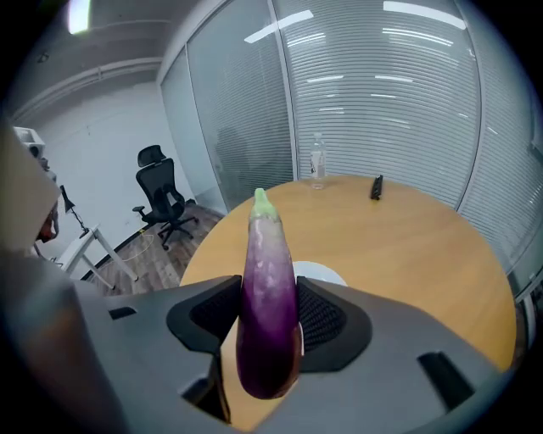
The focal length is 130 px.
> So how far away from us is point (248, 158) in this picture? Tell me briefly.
Its depth is about 109 centimetres.
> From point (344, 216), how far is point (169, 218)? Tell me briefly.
That's roughly 174 centimetres.
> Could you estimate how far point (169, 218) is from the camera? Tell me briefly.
Maybe 132 centimetres.
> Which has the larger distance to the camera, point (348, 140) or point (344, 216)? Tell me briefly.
Point (348, 140) is deeper.
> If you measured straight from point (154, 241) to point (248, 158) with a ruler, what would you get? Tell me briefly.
195 centimetres or so.
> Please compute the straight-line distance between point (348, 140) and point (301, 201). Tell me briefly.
It comes to 49 centimetres.
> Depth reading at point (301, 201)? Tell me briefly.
Roughly 47 centimetres.
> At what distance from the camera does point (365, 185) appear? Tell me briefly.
Estimated at 52 centimetres.
